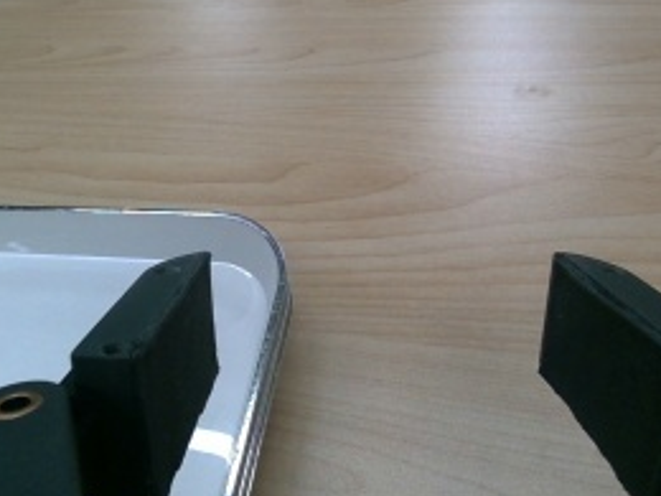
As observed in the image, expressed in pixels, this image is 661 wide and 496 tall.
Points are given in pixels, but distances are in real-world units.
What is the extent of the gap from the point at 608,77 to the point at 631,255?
0.375ft

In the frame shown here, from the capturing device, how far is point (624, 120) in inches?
9.65

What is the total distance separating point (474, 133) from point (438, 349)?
0.114 m

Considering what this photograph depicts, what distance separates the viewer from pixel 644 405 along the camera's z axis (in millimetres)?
71

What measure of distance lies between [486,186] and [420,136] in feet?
0.143

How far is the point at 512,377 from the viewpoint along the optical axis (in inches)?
6.70

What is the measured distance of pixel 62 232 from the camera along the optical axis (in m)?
0.201

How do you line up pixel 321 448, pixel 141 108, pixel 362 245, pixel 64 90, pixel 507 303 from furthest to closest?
pixel 64 90, pixel 141 108, pixel 362 245, pixel 507 303, pixel 321 448

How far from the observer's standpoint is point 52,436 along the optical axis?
60mm

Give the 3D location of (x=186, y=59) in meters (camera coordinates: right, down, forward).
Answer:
(-0.082, -0.108, 0.319)

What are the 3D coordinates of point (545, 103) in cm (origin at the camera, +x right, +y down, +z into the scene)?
(10.1, -6.8, 25.9)

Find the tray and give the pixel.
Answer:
(268, 301)

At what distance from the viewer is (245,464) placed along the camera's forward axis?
0.137 meters

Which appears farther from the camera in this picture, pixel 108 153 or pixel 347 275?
pixel 108 153

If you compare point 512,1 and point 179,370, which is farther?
point 512,1

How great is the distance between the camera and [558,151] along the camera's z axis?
23.6 centimetres

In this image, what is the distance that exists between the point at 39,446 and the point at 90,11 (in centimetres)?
38.8

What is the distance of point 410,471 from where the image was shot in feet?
0.507
